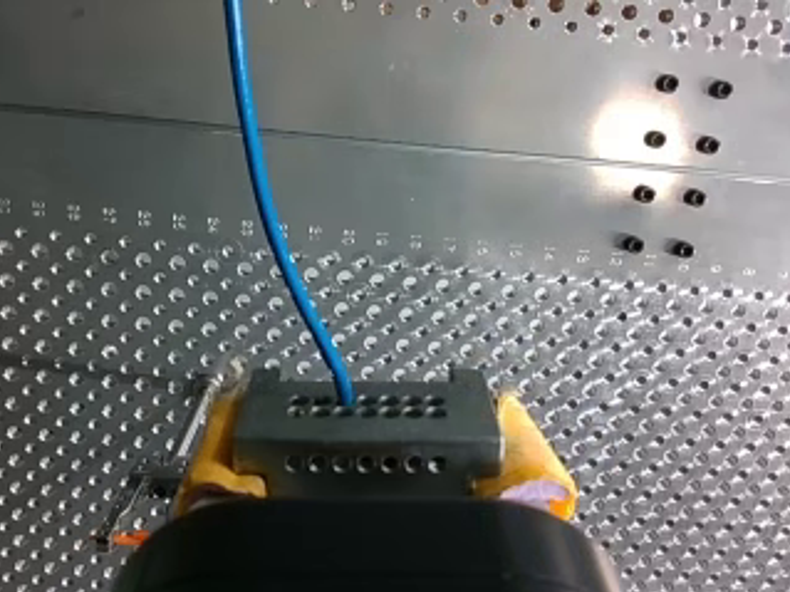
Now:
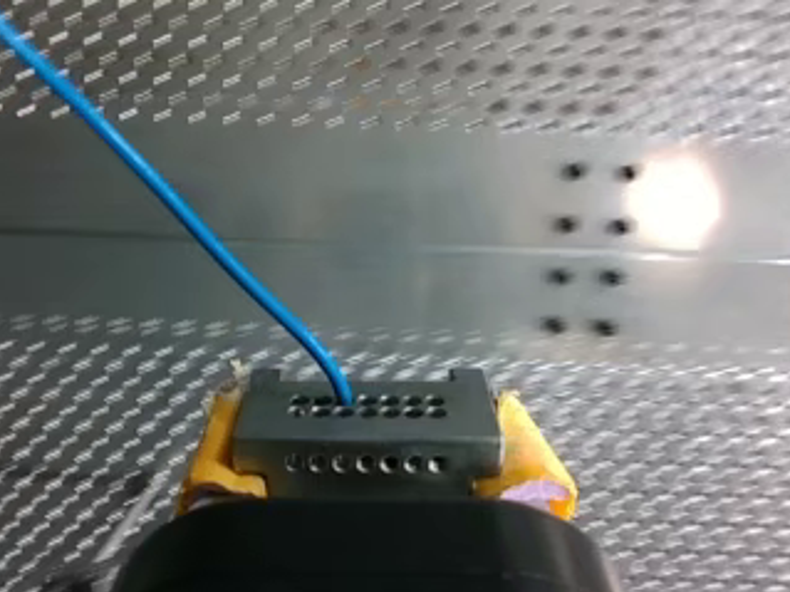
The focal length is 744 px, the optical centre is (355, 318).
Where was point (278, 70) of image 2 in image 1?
out of view
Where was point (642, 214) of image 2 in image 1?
[732, 133]
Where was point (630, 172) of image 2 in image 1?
[727, 88]
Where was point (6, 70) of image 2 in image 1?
out of view
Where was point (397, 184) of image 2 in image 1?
[485, 84]
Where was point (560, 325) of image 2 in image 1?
[638, 244]
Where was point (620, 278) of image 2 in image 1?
[705, 199]
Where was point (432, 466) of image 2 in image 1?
moved
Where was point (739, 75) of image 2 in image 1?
out of view
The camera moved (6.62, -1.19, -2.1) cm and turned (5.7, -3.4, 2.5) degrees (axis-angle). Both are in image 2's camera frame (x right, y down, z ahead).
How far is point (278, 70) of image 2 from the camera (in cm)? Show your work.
Match in image 1: out of view, so can't triangulate
Depth by eye ≈ 42.4 cm
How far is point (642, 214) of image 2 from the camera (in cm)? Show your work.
Match in image 1: (732, 133)
Lens distortion: small
With the camera's turn undone = (732, 133) rotated by (-5.7, 3.4, -2.5) degrees = (774, 188)
Parallax in x = 774 − 642 = 132 px
Pixels from centre = 774 − 355 = 419 px
Depth = (focal length × move right − pixels from centre × move ahead) ÷ parallax = (744 × 6.62 − 419 × (-2.1)) ÷ 132 = (4925.28 − (-879.9)) ÷ 132 = 5805.18 ÷ 132 = 44.0 cm
